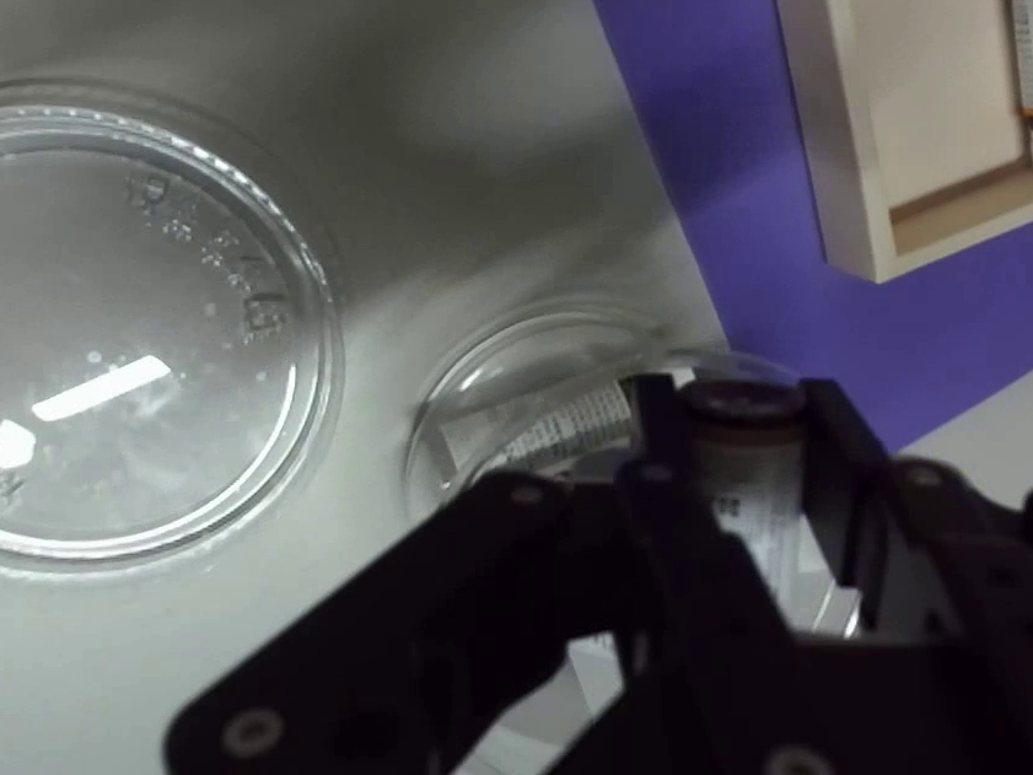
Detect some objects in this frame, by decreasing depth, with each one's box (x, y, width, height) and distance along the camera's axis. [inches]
clear plastic container: [405, 305, 450, 470]; 10.4 in
clear plastic lid: [405, 302, 257, 219]; 10.3 in

